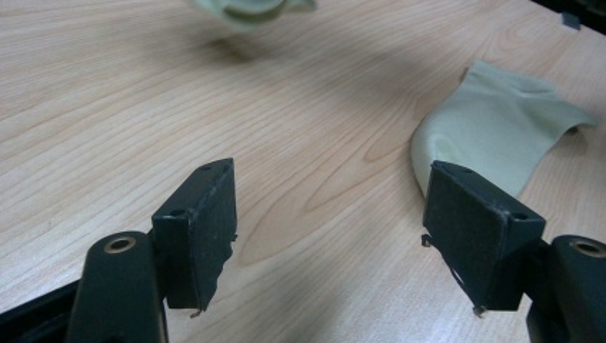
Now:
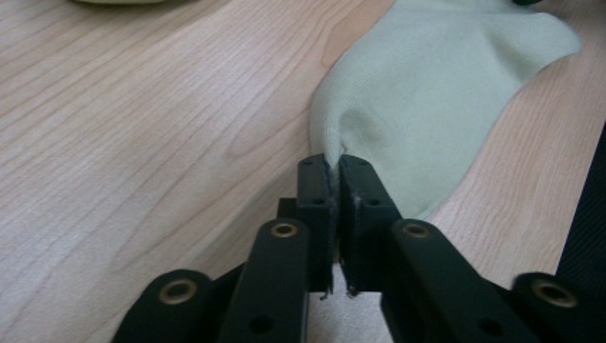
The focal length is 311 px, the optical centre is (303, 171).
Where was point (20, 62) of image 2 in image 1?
[246, 100]
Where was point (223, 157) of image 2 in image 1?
[362, 160]
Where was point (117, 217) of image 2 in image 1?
[305, 183]
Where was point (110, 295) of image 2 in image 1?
[306, 222]
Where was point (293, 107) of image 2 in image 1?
[400, 139]
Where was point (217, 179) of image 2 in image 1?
[360, 171]
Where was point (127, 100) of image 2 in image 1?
[304, 124]
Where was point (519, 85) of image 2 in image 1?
[552, 142]
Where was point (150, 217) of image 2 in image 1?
[324, 186]
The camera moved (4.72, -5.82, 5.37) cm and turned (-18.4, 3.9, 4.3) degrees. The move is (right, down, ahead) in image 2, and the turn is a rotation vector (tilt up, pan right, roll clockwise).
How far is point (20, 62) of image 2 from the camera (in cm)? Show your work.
Same point in image 1: (246, 100)
Lens distortion: small
With the camera's turn undone = (246, 100) rotated by (18.4, -3.9, -4.3) degrees = (204, -14)
Shift in x = 204 - 20 = 184 px
Pixels from centre = 204 - 303 = -99 px
Depth = (focal length * move right - pixels from centre * move ahead) / shift = (311 * 4.72 - (-99) * 5.37) / 184 = (1467.92 - (-531.63)) / 184 = 1999.55 / 184 = 10.9 cm
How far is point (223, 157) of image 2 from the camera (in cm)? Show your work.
Same point in image 1: (362, 160)
Lens distortion: small
With the camera's turn undone = (362, 160) rotated by (18.4, -3.9, -4.3) degrees = (338, 52)
Shift in x = 338 - 223 = 115 px
Pixels from centre = 338 - 303 = 35 px
Depth = (focal length * move right - pixels from centre * move ahead) / shift = (311 * 4.72 - 35 * 5.37) / 115 = (1467.92 - 187.95) / 115 = 1279.97 / 115 = 11.1 cm
